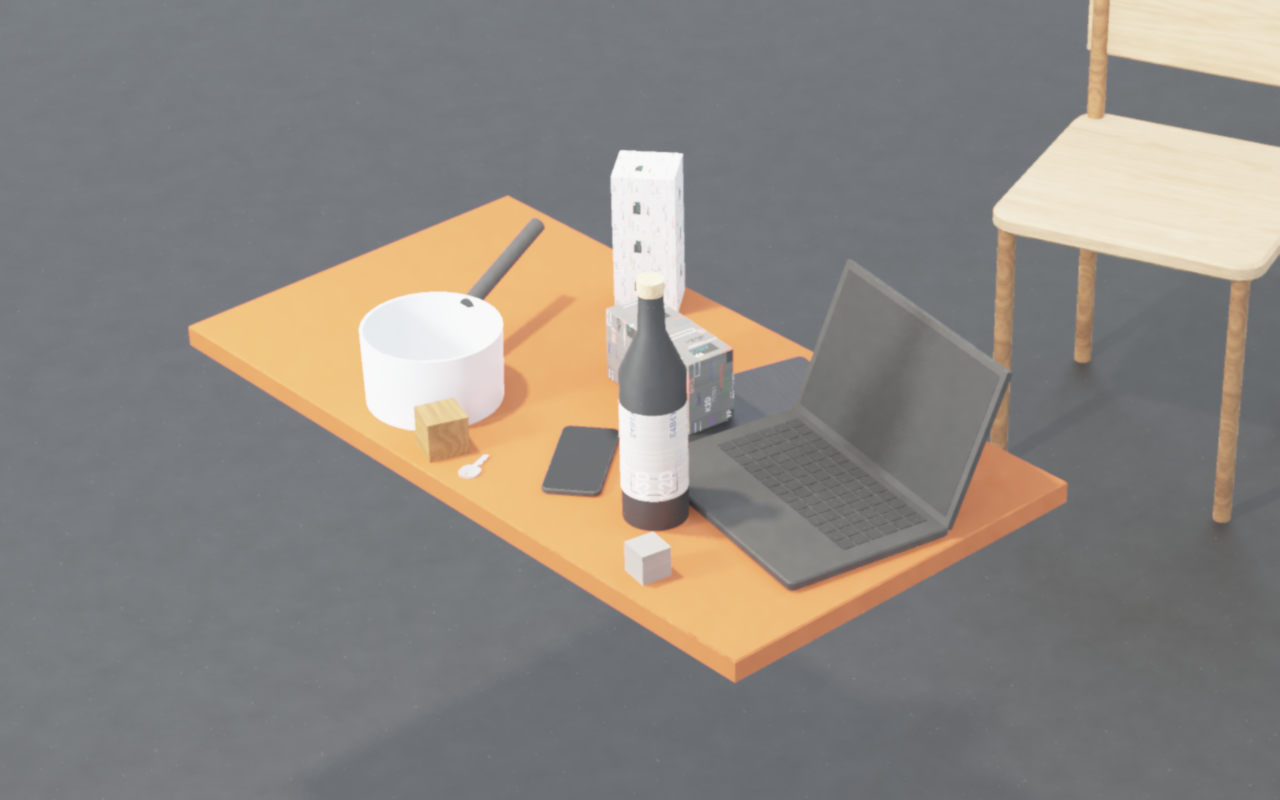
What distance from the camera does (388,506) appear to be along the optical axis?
5.254 meters

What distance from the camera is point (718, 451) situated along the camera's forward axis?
3.783 m

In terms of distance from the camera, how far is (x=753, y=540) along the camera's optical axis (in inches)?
142.46

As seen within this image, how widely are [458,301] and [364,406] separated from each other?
173 mm

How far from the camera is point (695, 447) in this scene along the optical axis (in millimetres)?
3791

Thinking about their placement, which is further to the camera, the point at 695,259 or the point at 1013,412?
the point at 695,259

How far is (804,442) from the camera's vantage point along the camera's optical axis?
379.4 centimetres

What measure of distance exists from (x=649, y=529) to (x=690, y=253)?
2.353 m

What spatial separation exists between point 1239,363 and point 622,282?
1.334 m

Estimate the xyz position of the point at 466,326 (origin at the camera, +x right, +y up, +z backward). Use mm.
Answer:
(-210, 89, -3966)

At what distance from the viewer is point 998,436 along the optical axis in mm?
5286

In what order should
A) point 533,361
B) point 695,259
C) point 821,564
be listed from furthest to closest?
point 695,259
point 533,361
point 821,564

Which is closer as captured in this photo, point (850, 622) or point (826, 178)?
point (850, 622)

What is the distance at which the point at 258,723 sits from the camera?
4754 mm

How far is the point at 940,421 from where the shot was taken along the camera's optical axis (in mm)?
3654

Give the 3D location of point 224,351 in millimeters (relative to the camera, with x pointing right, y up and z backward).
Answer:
(-514, 60, -4048)

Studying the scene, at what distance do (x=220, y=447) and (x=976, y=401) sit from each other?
2105 mm

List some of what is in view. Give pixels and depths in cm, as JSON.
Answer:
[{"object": "laptop", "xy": [855, 443], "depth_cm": 376.8}, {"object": "bottle", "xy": [653, 419], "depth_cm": 358.9}]
